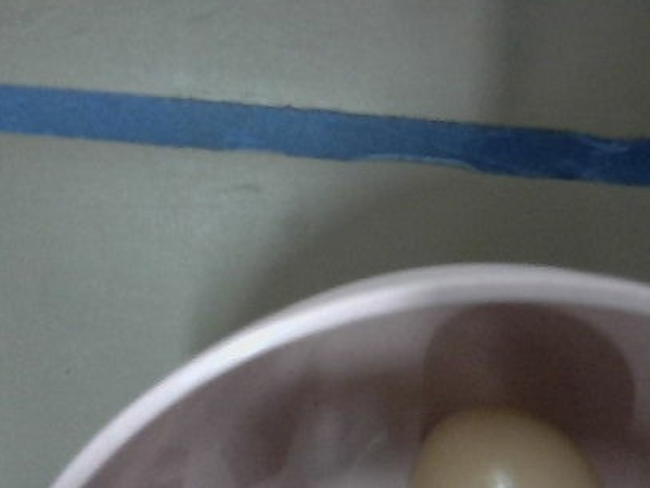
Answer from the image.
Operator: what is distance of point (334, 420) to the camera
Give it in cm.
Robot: 15.8 cm
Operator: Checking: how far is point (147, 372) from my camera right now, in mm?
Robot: 168 mm
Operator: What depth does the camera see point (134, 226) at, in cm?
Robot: 16.1 cm
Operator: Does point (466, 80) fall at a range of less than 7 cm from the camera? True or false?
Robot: False
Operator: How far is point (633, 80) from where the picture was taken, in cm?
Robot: 14.7 cm
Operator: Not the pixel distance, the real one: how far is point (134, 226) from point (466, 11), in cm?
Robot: 8.2 cm
